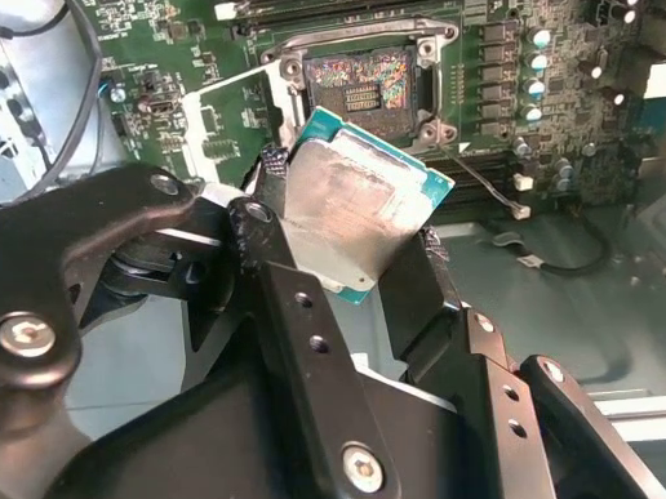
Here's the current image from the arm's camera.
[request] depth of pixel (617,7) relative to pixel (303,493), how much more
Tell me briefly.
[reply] 0.193 m, approximately.
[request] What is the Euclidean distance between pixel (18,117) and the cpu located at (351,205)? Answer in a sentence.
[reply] My estimate is 0.256 m.
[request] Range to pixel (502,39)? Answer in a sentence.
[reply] I'd say 0.265 m.
